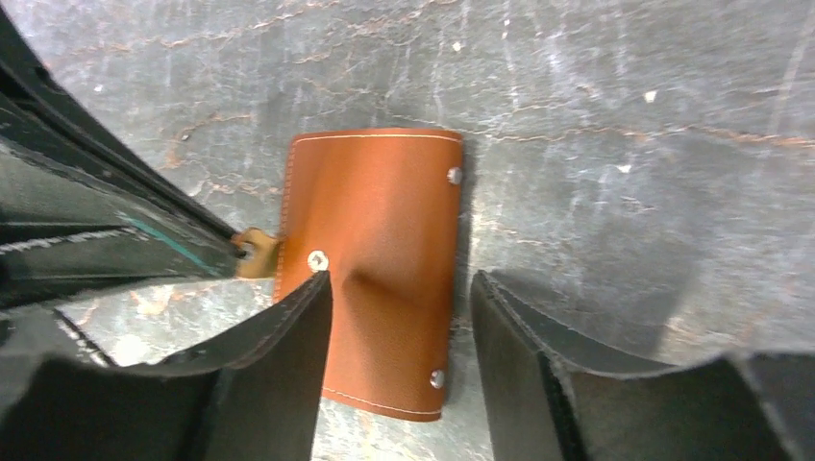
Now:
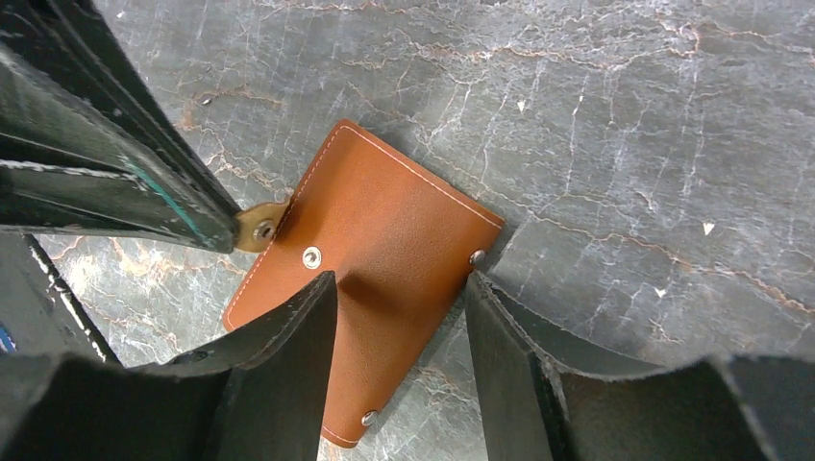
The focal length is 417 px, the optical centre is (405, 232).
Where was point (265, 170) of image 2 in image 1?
[249, 179]
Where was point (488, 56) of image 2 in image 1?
[418, 14]
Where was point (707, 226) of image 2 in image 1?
[649, 94]
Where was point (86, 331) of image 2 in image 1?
hidden
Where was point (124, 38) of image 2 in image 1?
[105, 107]
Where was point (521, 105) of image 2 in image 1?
[456, 45]
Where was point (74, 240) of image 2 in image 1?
[93, 301]
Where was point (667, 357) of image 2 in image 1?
[650, 225]
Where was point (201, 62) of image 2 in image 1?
[174, 105]
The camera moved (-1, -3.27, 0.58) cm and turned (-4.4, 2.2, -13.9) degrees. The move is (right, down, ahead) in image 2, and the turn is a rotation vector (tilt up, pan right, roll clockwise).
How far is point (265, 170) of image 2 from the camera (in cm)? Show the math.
In image 1: (249, 179)
Lens distortion: small
Corrected for the turn = (249, 179) rotated by (4.4, -2.2, 13.9) degrees = (250, 106)
Shift in y = 106 - 170 = -64 px
Pixels from centre = 106 - 232 = -126 px
Depth = (focal length · move down - pixels from centre · move ahead) / shift = (417 · (-3.27) - (-126) · 0.58) / (-64) = (-1363.59 - (-73.08)) / (-64) = -1290.51 / (-64) = 20.2 cm
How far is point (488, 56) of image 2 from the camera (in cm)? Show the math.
In image 1: (418, 14)
Lens distortion: small
Corrected for the turn = (418, 14) rotated by (4.4, -2.2, 13.9) degrees = (460, -19)
Shift in y = -19 - 56 = -75 px
Pixels from centre = -19 - 232 = -251 px
Depth = (focal length · move down - pixels from centre · move ahead) / shift = (417 · (-3.27) - (-251) · 0.58) / (-75) = (-1363.59 - (-145.58)) / (-75) = -1218.01 / (-75) = 16.2 cm
